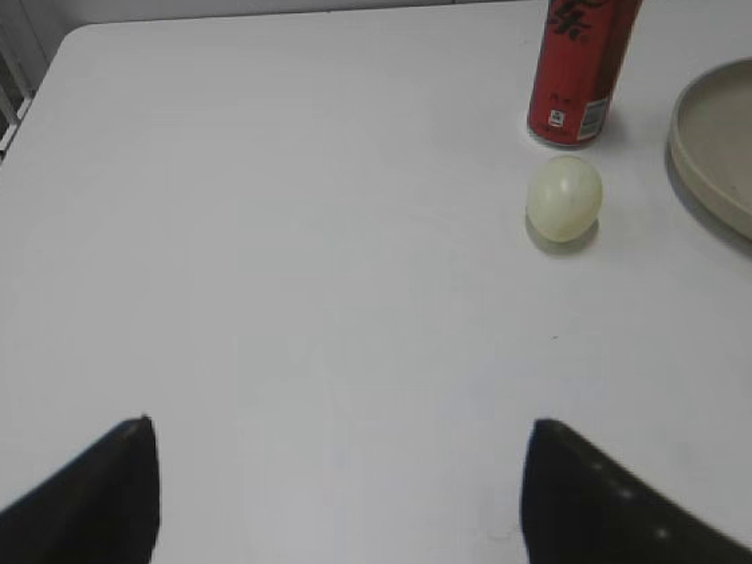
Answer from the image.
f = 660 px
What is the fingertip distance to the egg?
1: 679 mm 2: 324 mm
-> 2
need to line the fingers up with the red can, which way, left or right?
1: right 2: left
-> 1
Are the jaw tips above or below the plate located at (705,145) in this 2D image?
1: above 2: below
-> 2
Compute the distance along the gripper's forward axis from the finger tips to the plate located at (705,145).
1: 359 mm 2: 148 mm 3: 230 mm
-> 1
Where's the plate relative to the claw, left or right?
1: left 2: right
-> 2
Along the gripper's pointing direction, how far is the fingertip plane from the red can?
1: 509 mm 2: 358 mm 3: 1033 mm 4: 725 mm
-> 2
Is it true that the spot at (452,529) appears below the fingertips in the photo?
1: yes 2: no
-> 1
